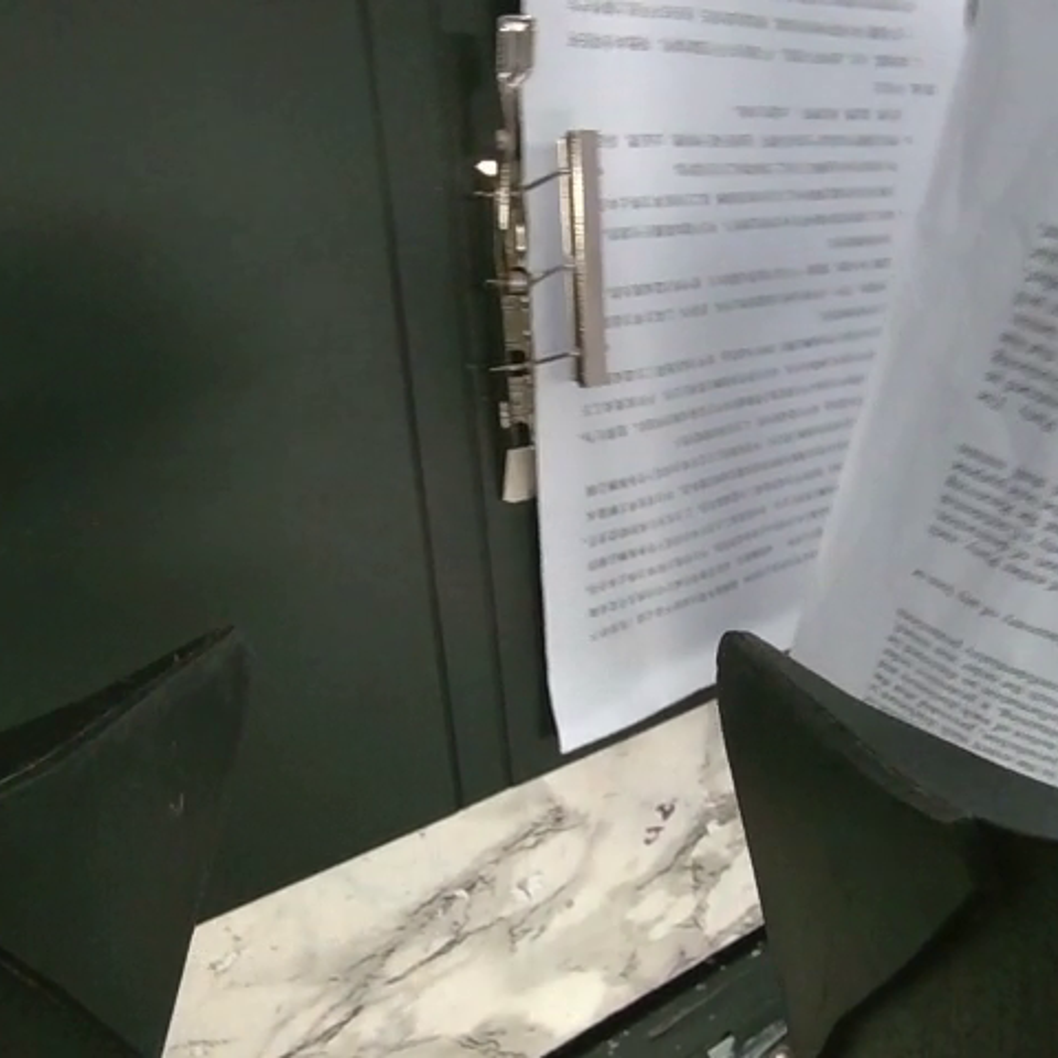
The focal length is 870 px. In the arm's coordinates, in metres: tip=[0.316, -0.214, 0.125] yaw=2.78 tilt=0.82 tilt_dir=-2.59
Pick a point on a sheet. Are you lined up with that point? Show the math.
Sheet: at (765, 126)
Spot straight below the gripper: (284, 525)
Error right in the picture: about 0.170 m
Error up in the picture: about 0.117 m
Picture right, in the arm's axes = (cos(yaw), sin(yaw)) = (cos(2.78), sin(2.78)) = (-0.935, 0.354)
Picture up, in the arm's axes = (-sin(yaw), cos(yaw)) = (-0.354, -0.935)
Move = error right * picture right + error up * picture up = 0.170 * (-0.935, 0.354) + 0.117 * (-0.354, -0.935) = (-0.200, -0.049) m
Target = tip + move = (0.316, -0.214) + (-0.200, -0.049) = (0.116, -0.263) m
Length of the move = sqrt((-0.200)^2 + (-0.049)^2) = 0.206 m
Lined up (within 0.02 m)? 0.206 >= 0.02, so no
